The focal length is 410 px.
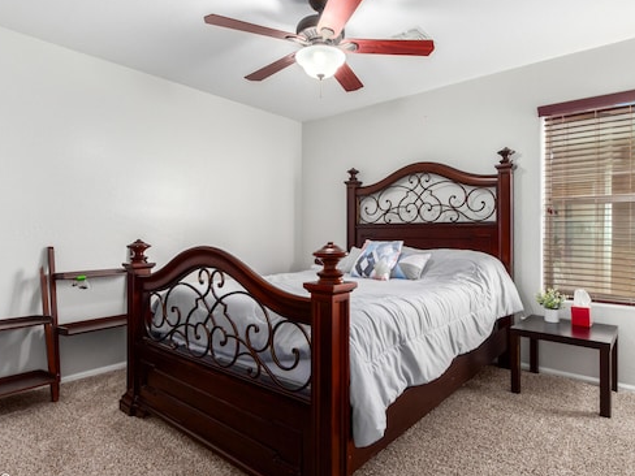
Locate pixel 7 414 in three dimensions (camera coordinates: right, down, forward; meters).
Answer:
(-1.90, 1.08, 2.64)

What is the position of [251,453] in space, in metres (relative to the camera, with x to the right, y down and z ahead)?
(-0.29, 0.97, 1.89)

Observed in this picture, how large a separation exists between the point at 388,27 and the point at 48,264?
2.88m

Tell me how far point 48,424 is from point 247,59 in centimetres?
278

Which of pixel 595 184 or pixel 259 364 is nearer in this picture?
pixel 259 364

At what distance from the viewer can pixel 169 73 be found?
140 inches

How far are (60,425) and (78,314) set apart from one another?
1.01m

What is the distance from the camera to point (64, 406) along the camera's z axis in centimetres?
274

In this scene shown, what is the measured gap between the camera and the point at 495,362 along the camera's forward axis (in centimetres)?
339

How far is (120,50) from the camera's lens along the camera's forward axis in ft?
10.2

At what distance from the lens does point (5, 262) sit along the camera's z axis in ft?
9.50

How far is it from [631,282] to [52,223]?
4.21 m

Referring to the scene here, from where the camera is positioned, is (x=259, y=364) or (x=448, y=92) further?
(x=448, y=92)

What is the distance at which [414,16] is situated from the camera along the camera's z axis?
2503 mm

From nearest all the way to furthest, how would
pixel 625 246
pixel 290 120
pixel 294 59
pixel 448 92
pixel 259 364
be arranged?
pixel 259 364 < pixel 294 59 < pixel 625 246 < pixel 448 92 < pixel 290 120

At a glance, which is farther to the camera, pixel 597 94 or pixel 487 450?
pixel 597 94

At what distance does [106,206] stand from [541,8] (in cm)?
340

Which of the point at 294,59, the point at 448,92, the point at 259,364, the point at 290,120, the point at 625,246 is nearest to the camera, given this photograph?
the point at 259,364

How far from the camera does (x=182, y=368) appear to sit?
2.26 m

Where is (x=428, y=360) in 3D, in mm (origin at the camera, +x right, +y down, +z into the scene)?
(559, 613, 2049)

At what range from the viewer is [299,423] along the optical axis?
169cm

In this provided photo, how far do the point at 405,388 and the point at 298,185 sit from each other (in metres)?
3.44

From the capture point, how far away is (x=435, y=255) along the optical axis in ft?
11.0
